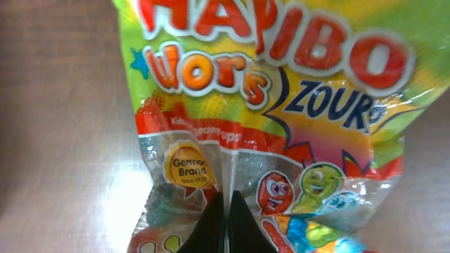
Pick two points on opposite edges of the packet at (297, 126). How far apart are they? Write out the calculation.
Real span ≈ 13.8 cm
Edges: (137, 126), (405, 126)
Span in pixels = 405 − 137 = 268 px
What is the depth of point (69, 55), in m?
0.108
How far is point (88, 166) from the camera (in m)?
0.116
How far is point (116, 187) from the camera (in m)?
0.118
